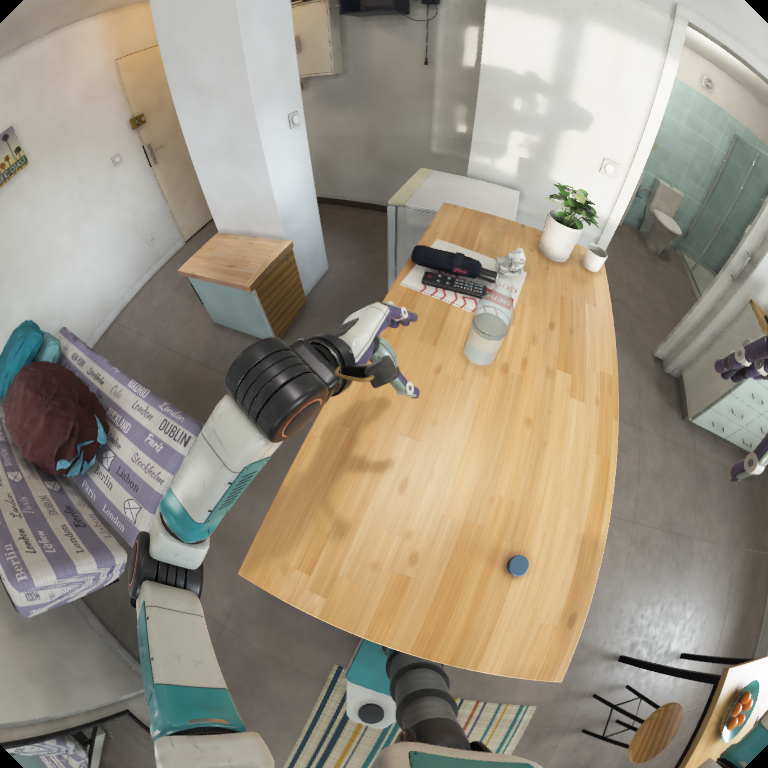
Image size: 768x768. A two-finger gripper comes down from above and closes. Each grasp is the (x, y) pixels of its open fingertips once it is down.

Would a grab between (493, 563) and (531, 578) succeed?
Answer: Yes

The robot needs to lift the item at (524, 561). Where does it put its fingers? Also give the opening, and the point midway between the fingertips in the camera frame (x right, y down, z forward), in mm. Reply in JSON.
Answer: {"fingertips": [[513, 581], [517, 549]], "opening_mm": 60, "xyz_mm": [233, 322, 466]}

